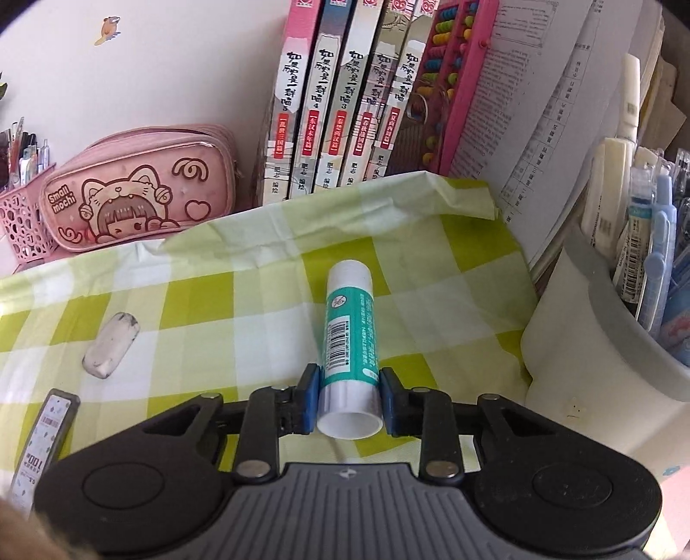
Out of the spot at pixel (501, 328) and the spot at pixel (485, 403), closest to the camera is the spot at pixel (485, 403).
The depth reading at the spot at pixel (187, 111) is 27.9 cm.
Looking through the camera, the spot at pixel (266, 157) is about 19.3 cm away.
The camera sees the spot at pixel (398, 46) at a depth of 15.4 cm.
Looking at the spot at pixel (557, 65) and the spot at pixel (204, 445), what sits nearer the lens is the spot at pixel (204, 445).
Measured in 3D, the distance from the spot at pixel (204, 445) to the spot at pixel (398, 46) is 22.4 cm.
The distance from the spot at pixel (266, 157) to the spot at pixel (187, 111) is 18.8 cm.
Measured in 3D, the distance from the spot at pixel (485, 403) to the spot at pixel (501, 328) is 13.5 cm.
